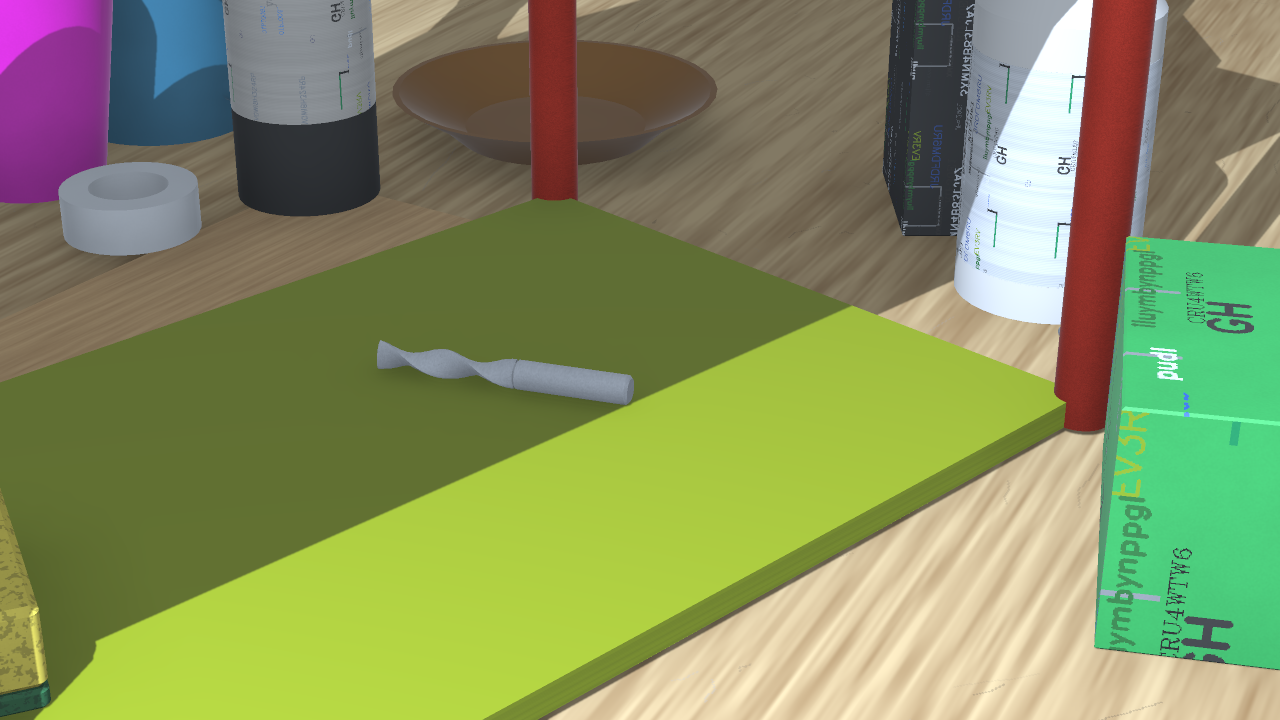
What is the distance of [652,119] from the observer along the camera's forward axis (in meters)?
0.98

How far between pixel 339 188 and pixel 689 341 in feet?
0.67

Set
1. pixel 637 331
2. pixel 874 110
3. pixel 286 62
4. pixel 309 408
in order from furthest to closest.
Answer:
1. pixel 874 110
2. pixel 286 62
3. pixel 637 331
4. pixel 309 408

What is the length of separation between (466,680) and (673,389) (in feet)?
0.60

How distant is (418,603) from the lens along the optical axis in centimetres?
59.2

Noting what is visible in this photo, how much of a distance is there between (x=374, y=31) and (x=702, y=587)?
1.952 feet

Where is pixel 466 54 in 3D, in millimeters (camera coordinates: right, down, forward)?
(-83, -147, 1019)

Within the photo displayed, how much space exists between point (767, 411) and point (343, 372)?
0.479 ft

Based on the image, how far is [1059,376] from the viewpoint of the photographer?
2.317ft

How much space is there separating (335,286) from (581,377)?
0.438 feet

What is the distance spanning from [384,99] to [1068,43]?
0.39 m

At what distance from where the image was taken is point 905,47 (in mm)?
858

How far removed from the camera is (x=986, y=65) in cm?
76.8

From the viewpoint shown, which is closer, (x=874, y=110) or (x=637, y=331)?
(x=637, y=331)

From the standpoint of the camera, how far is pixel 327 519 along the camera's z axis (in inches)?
24.94

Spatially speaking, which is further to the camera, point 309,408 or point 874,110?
point 874,110

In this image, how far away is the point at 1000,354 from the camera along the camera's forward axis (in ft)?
2.52

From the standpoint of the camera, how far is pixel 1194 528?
57.1 centimetres

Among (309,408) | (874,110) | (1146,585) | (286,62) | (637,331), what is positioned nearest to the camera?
(1146,585)

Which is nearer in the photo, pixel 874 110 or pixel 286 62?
pixel 286 62

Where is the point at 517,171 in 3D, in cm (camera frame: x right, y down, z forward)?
(-5.4, -8.3, 93.4)

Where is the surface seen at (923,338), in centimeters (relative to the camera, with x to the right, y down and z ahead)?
(10.0, -0.8, 75.1)

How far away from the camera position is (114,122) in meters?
0.96
